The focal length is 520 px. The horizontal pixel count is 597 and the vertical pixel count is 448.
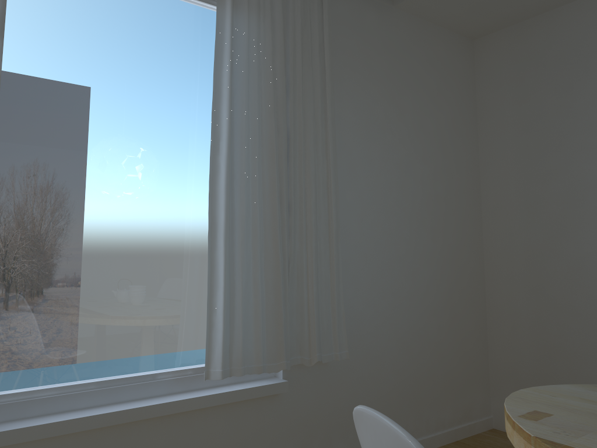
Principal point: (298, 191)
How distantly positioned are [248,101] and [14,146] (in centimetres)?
100

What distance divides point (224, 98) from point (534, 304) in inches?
91.9

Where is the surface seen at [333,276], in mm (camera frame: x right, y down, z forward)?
(178, 438, 2647)

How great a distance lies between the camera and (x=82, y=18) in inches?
86.2

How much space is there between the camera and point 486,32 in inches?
144

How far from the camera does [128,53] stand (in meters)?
2.30

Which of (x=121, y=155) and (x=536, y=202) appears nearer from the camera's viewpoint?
(x=121, y=155)

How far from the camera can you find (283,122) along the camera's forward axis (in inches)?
99.7

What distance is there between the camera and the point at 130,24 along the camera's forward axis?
2317 millimetres

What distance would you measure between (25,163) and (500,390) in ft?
10.2

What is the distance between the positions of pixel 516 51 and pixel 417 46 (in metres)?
0.71

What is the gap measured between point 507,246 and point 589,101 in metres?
1.03

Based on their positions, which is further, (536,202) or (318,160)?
(536,202)

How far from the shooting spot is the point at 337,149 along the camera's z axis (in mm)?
2859

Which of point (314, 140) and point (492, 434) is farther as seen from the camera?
point (492, 434)

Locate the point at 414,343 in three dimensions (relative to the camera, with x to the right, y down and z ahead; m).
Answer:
(0.69, 0.91, 3.07)

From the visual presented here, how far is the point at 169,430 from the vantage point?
214cm

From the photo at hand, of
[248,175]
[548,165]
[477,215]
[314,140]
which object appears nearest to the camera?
[248,175]

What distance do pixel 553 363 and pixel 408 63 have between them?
2.06 meters

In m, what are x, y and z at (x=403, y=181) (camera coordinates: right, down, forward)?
(0.64, -0.06, 3.16)

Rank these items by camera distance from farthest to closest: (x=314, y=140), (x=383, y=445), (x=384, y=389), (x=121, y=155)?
(x=384, y=389), (x=314, y=140), (x=121, y=155), (x=383, y=445)

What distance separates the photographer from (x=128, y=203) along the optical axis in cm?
223

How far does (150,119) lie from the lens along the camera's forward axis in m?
2.32
